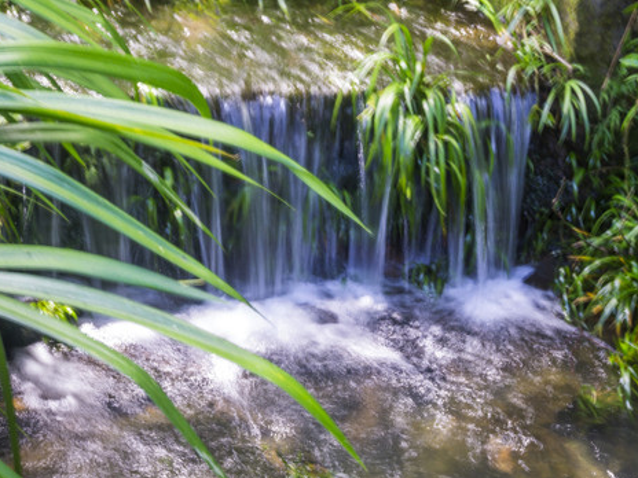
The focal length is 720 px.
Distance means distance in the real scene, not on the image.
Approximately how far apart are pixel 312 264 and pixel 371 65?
42.5 inches

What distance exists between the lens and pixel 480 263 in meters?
3.86

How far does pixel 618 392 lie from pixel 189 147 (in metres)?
2.65

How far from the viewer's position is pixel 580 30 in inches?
154

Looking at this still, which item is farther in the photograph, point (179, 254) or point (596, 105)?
point (596, 105)

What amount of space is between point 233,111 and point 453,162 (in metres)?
1.07

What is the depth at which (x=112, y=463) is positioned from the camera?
8.00 feet

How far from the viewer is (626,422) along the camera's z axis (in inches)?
113

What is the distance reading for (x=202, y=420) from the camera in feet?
8.99

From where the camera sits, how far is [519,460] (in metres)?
2.65

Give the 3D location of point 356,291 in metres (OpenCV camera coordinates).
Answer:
(0.20, 0.28, 3.79)

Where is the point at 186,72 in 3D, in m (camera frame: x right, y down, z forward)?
(-0.64, -0.81, 3.48)

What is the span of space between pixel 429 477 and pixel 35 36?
78.6 inches

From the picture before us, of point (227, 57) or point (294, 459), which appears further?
point (227, 57)

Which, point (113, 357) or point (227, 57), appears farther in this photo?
point (227, 57)

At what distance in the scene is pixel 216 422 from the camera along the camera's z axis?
2.74 m

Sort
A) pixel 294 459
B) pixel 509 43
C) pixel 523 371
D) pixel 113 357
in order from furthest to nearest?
1. pixel 509 43
2. pixel 523 371
3. pixel 294 459
4. pixel 113 357

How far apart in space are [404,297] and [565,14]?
1.85 m

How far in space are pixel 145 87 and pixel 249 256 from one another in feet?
3.21

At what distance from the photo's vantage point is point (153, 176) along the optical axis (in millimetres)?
1243

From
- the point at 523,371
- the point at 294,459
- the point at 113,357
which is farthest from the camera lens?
the point at 523,371

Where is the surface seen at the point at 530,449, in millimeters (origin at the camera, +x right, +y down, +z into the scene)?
(811, 811, 2718)

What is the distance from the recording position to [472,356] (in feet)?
10.8
